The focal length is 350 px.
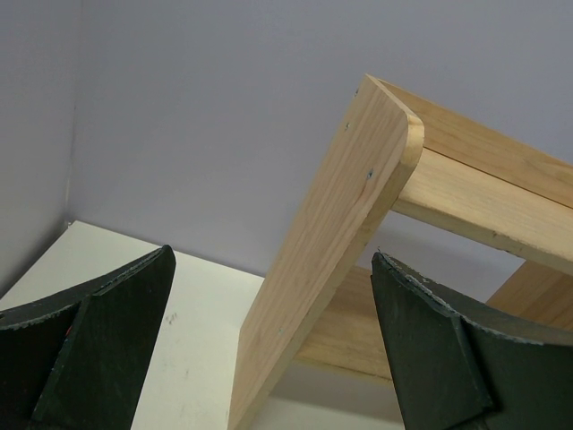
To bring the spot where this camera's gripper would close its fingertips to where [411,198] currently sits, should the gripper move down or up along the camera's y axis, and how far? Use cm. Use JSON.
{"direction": "up", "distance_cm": 3.3}

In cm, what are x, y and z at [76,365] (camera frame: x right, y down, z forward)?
(-4.9, 3.5, 8.1)

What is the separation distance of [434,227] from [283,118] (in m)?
0.39

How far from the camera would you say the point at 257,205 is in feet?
2.29

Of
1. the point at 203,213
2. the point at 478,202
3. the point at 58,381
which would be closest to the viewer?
the point at 58,381

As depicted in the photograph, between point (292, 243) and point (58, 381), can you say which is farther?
point (292, 243)

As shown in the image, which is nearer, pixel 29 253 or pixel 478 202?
pixel 478 202

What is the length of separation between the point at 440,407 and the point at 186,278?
66.3cm

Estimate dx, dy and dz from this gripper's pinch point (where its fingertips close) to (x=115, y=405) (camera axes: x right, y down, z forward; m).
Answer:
(-0.043, 0.037, -0.048)

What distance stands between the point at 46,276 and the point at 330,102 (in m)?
0.56

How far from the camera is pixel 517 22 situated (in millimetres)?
523

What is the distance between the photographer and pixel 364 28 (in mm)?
530

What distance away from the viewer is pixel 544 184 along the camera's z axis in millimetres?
477

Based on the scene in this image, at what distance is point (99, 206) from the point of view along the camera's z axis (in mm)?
702

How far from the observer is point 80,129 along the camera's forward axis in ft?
2.03

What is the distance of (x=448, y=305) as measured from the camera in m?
0.09

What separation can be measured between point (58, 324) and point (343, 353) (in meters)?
0.38

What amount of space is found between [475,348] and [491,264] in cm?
82.9

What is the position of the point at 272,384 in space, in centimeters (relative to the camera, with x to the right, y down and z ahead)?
(-1.5, 19.4, 40.5)

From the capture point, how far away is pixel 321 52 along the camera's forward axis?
54.9 centimetres

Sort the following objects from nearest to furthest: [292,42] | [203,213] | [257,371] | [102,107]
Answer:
[257,371], [292,42], [102,107], [203,213]

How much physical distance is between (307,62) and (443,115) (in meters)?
0.24

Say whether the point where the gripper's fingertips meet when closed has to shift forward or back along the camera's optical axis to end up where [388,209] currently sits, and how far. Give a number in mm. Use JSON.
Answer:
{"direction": "forward", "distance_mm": 129}

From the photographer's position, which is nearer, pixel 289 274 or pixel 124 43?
pixel 289 274

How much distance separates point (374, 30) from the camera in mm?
532

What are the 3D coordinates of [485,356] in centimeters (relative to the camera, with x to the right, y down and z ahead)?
(3.8, 2.6, 6.6)

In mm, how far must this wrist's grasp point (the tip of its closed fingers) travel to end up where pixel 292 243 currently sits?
334
